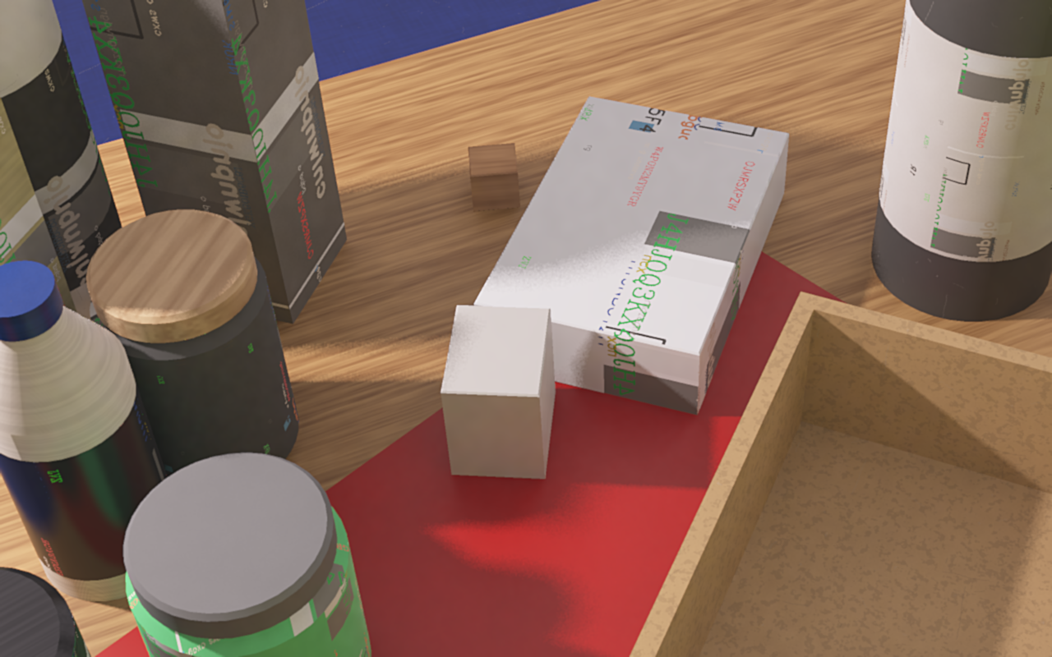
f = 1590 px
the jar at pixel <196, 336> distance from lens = 25.3 inches
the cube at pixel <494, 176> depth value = 32.5 inches
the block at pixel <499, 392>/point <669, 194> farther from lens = point <669, 194>
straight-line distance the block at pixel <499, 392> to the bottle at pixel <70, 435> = 7.0 inches
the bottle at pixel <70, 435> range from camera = 23.8 inches
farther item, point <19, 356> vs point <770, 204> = point <770, 204>
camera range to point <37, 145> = 27.5 inches
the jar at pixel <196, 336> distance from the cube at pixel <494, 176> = 9.1 inches
